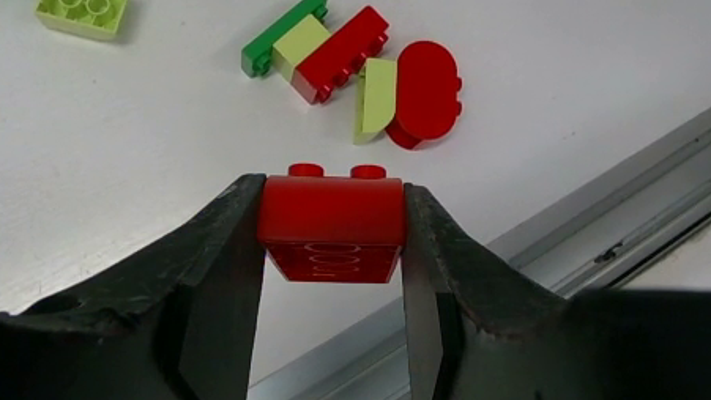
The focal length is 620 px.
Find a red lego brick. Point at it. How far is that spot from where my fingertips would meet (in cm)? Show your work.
Where the fingertips would meet: at (332, 194), depth ≈ 14.9 cm
Red lego brick: at (323, 71), depth ≈ 36.6 cm
Forward = object depth - fingertip depth = 36.6 - 14.9 = 21.7 cm
Right of the fingertips ≈ -1.4 cm
Down from the fingertips ≈ -4.8 cm
Distance = sqrt(forward^2 + right^2 + down^2) = sqrt(21.7^2 + (-1.4)^2 + (-4.8)^2) = 22.3 cm
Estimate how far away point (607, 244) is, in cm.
41.5
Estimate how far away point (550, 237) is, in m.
0.405
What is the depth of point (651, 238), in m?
0.422
